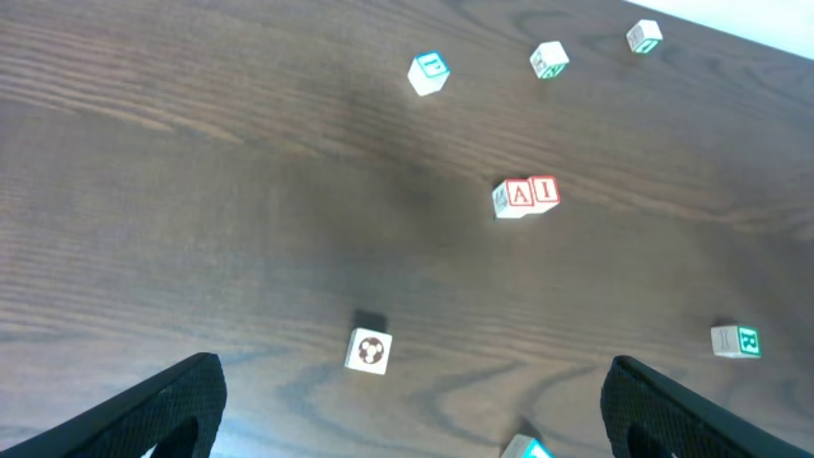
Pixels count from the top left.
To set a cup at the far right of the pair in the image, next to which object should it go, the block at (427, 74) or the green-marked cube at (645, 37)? the green-marked cube
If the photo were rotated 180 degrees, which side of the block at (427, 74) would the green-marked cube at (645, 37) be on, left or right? left
